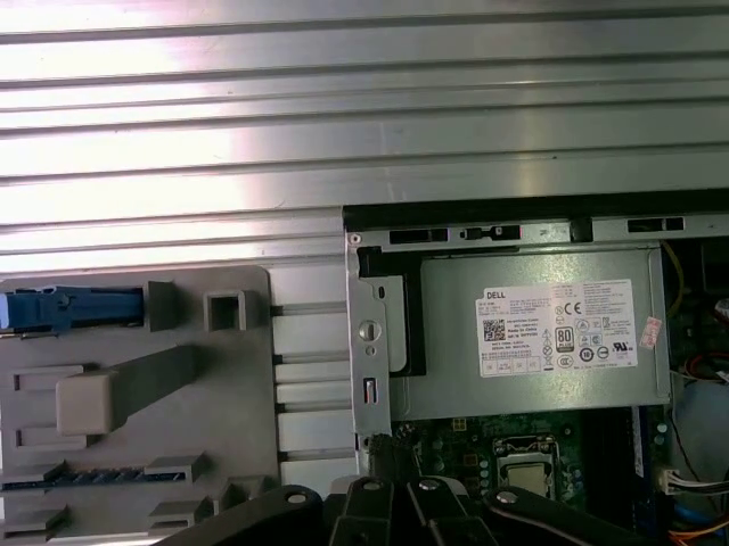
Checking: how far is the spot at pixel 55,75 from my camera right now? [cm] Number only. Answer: 37.2
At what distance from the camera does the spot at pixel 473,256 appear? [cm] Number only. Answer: 21.4
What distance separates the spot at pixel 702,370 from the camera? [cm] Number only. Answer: 32.7
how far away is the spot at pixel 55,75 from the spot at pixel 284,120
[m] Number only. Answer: 0.195
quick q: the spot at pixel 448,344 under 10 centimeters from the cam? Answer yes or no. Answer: no
